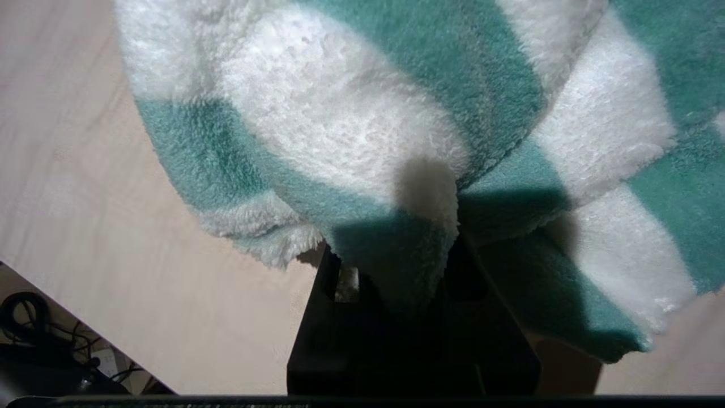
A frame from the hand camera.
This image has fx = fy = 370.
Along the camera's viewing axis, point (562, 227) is 12.0 centimeters out.
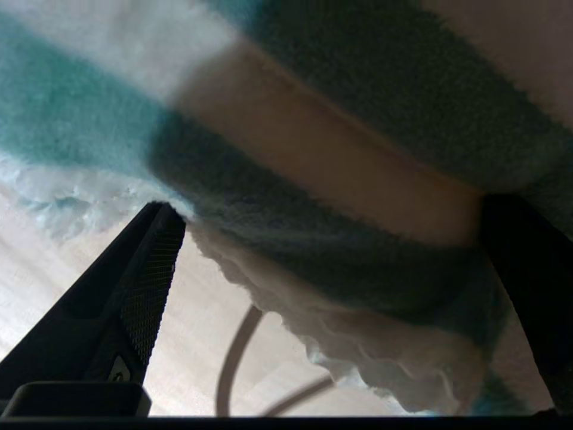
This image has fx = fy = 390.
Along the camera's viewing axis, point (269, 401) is 17.8 centimeters out.
